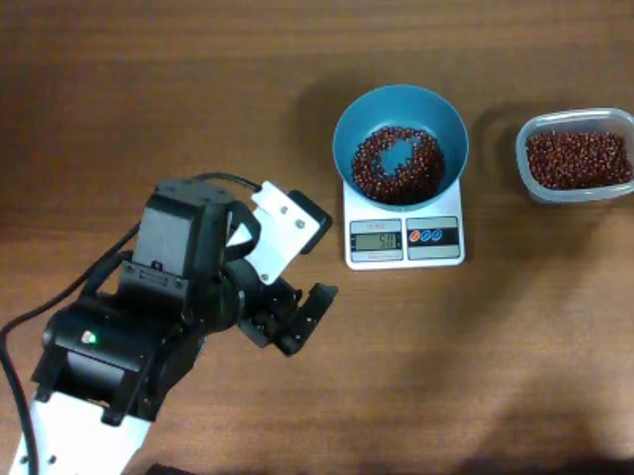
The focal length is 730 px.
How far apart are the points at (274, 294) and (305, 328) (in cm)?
4.2
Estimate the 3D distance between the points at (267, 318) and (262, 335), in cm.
1.7
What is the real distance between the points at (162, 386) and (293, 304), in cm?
15.9
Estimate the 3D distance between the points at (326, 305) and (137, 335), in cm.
19.5
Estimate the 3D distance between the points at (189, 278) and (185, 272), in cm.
1.0
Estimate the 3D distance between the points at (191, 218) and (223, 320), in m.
0.113
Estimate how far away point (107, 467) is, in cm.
44.3
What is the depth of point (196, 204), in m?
0.499
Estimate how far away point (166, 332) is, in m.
0.465
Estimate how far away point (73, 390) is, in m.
0.445
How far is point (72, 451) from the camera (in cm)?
43.1
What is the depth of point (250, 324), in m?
0.626
